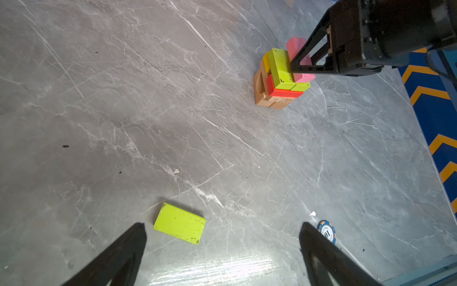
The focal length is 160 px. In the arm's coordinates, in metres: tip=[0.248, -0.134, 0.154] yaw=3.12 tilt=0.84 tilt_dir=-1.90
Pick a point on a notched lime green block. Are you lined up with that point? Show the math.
Notched lime green block: at (176, 222)
Spot straight below the gripper: (189, 213)
Gap right in the picture ≈ -0.015 m
Gap up in the picture ≈ -0.010 m
Picture right, in the arm's axes = (cos(yaw), sin(yaw)) = (cos(3.12), sin(3.12)) = (-1.000, 0.022)
Picture up, in the arm's axes = (-sin(yaw), cos(yaw)) = (-0.022, -1.000)
Move = gap right · picture right + gap up · picture up = -0.015 · (-1.000, 0.022) + (-0.010) · (-0.022, -1.000) = (0.015, 0.010) m
New position = tip + move = (0.248, -0.134) + (0.015, 0.010) = (0.263, -0.124) m
Length of the move = √(0.015² + 0.010²) = 0.018 m
Lined up (within 0.02 m)? 0.018 < 0.02, so yes
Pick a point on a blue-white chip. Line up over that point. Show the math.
Blue-white chip: at (326, 227)
Spot straight below the gripper: (189, 213)
Gap right in the picture ≈ 0.244 m
Gap up in the picture ≈ -0.032 m
Picture right, in the arm's axes = (cos(yaw), sin(yaw)) = (cos(3.12), sin(3.12)) = (-1.000, 0.022)
Picture up, in the arm's axes = (-sin(yaw), cos(yaw)) = (-0.022, -1.000)
Move = gap right · picture right + gap up · picture up = 0.244 · (-1.000, 0.022) + (-0.032) · (-0.022, -1.000) = (-0.243, 0.037) m
New position = tip + move = (0.248, -0.134) + (-0.243, 0.037) = (0.005, -0.097) m
Length of the move = √((-0.243)² + 0.037²) = 0.246 m
Already lined up (within 0.02 m)? 0.246 ≥ 0.02, so no
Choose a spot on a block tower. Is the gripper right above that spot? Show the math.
Block tower: at (280, 85)
Spot straight below the gripper: (189, 213)
Gap right in the picture ≈ 0.120 m
Gap up in the picture ≈ 0.169 m
Picture right, in the arm's axes = (cos(yaw), sin(yaw)) = (cos(3.12), sin(3.12)) = (-1.000, 0.022)
Picture up, in the arm's axes = (-sin(yaw), cos(yaw)) = (-0.022, -1.000)
Move = gap right · picture right + gap up · picture up = 0.120 · (-1.000, 0.022) + 0.169 · (-0.022, -1.000) = (-0.124, -0.166) m
New position = tip + move = (0.248, -0.134) + (-0.124, -0.166) = (0.124, -0.300) m
Length of the move = √((-0.124)² + (-0.166)²) = 0.207 m
Lined up (within 0.02 m)? 0.207 ≥ 0.02, so no
